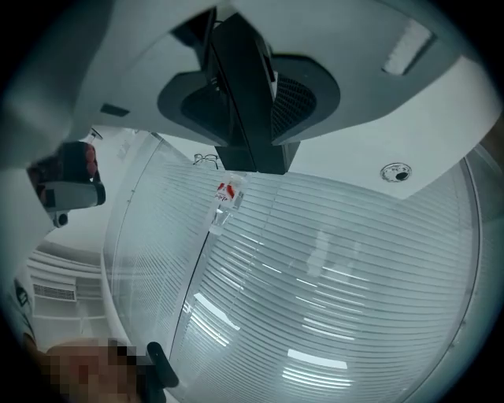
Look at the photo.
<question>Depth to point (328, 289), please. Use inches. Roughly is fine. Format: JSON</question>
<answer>{"estimate_in": 8}</answer>
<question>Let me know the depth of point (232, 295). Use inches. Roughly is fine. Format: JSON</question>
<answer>{"estimate_in": 12}</answer>
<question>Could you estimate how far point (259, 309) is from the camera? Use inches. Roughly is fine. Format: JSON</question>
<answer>{"estimate_in": 10}</answer>
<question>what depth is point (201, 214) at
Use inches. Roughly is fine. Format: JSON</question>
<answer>{"estimate_in": 17}</answer>
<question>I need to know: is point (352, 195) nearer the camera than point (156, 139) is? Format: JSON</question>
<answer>{"estimate": true}</answer>
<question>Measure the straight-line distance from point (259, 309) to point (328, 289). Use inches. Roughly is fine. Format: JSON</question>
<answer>{"estimate_in": 7}</answer>
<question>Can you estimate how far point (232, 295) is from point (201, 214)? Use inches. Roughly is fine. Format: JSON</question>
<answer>{"estimate_in": 12}</answer>
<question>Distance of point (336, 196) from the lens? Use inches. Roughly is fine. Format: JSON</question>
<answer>{"estimate_in": 11}</answer>
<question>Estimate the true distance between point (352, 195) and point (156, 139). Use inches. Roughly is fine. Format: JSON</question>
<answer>{"estimate_in": 61}</answer>
